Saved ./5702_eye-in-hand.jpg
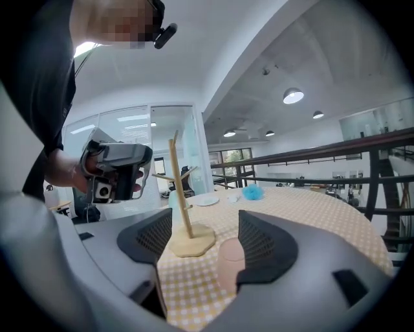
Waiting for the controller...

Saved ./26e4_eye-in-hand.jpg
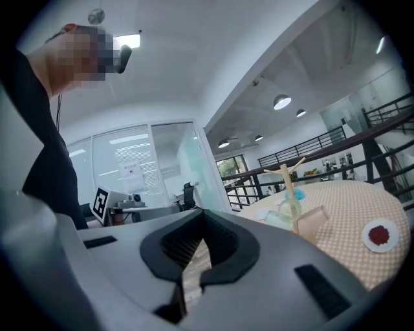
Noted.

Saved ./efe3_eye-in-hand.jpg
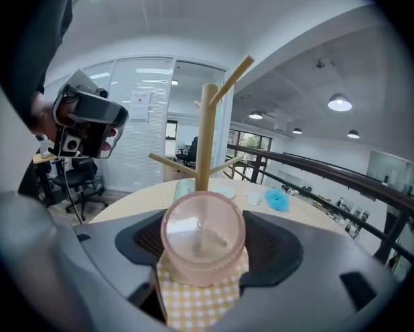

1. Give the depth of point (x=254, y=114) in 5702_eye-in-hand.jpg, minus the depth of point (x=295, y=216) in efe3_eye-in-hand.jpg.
4.28m.
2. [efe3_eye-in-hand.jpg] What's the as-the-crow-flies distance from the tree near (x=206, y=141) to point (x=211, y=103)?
Around 0.05m.
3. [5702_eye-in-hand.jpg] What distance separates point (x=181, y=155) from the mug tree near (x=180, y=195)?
Around 4.67m.
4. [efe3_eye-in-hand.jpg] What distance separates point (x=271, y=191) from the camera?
Around 0.47m.
